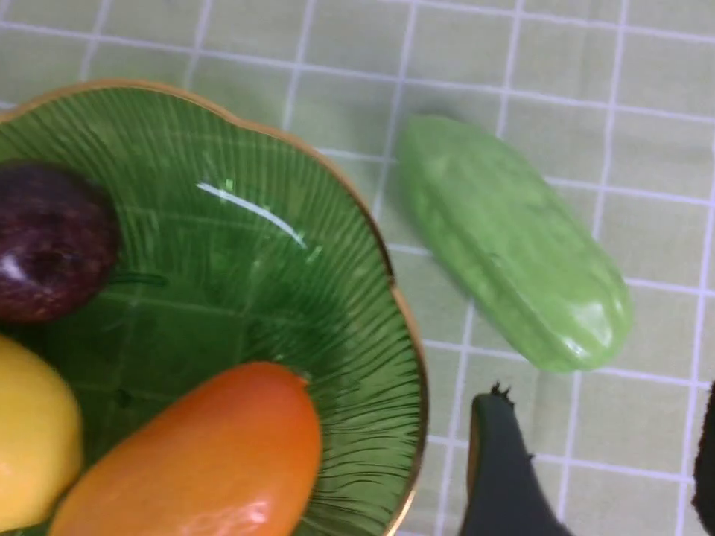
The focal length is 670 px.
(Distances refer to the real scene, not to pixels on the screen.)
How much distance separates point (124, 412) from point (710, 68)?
299 millimetres

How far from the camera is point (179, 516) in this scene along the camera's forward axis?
19.3 cm

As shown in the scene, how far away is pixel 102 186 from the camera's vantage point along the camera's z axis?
0.879 ft

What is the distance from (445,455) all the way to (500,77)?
0.170 metres

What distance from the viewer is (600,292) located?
0.246 meters

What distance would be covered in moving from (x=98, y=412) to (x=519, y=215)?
0.189m

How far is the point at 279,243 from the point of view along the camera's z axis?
28.4cm

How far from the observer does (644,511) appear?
0.276 m

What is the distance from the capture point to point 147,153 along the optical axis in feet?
0.889

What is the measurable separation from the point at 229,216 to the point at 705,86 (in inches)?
8.65

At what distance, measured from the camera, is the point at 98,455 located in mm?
278

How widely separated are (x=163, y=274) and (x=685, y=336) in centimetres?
22.4

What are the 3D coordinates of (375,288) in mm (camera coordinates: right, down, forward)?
(7, 8, 257)

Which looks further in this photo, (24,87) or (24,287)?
(24,87)

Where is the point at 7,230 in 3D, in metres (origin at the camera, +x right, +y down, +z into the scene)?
(-0.120, -0.013, 0.231)

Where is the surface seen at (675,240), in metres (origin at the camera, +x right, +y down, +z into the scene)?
(0.137, -0.012, 0.296)

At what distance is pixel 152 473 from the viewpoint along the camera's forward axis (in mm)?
204

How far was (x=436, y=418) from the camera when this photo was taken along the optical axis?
28.3cm

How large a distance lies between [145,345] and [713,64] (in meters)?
0.281
